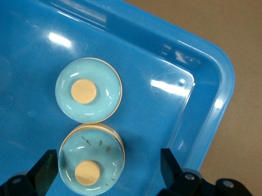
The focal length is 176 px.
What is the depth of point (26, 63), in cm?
17.9
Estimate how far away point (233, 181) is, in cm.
9.6
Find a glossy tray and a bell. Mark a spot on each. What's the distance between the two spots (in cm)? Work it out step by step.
Glossy tray: at (201, 96), depth ≈ 17.0 cm
Bell: at (92, 160), depth ≈ 13.8 cm
Offset across the image ≈ 11.2 cm
Depth offset = 17.0 - 13.8 = 3.2 cm
Straight-line distance = √(offset across the image² + depth offset²) = √(11.2² + 3.2²) = 11.6 cm
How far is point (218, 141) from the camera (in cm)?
18.6
